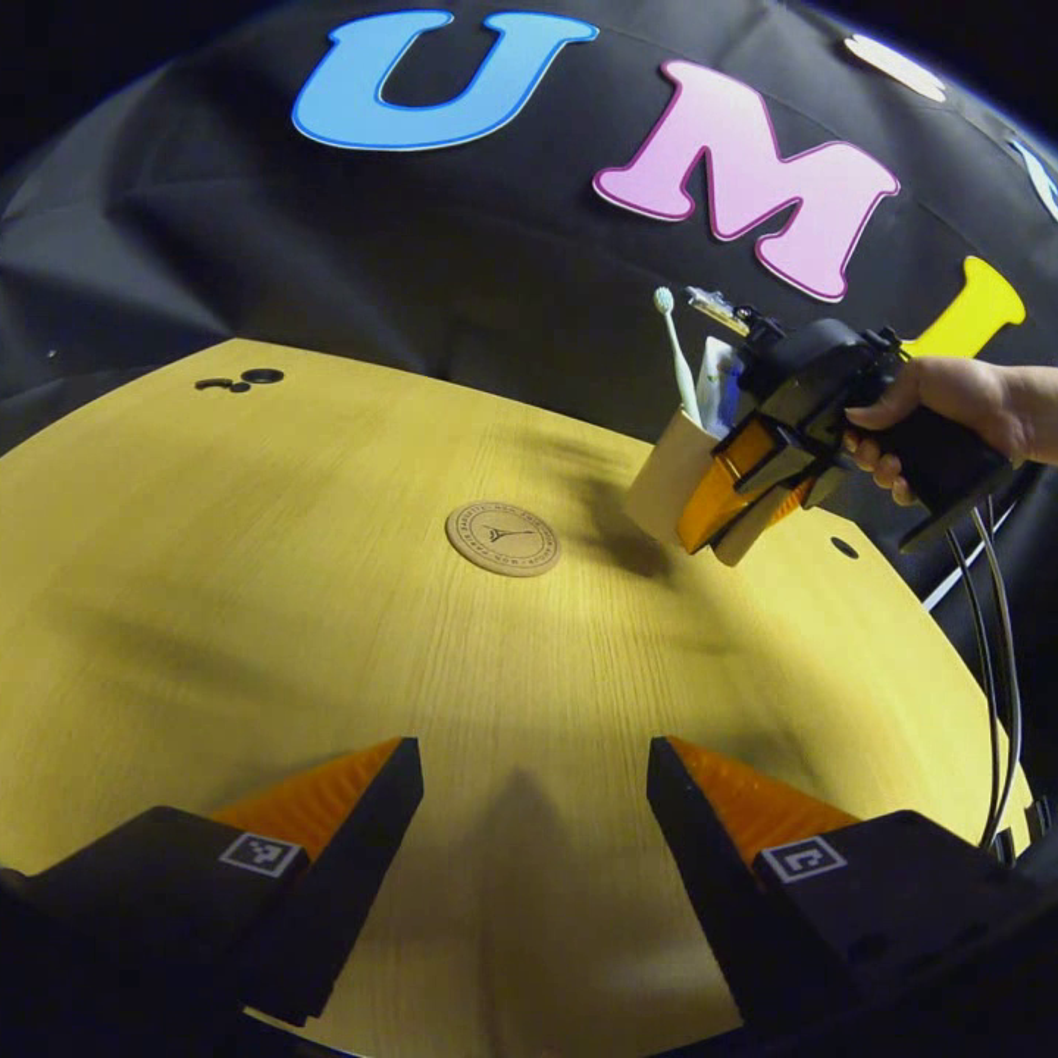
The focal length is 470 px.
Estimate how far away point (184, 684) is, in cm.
16.8
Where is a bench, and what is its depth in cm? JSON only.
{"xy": [219, 619], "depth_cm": 20.6}
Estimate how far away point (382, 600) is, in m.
0.265
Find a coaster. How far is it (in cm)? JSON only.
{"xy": [501, 540], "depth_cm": 35.6}
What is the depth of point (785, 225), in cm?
39.0
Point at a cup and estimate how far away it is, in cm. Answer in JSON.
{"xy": [672, 473], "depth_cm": 34.3}
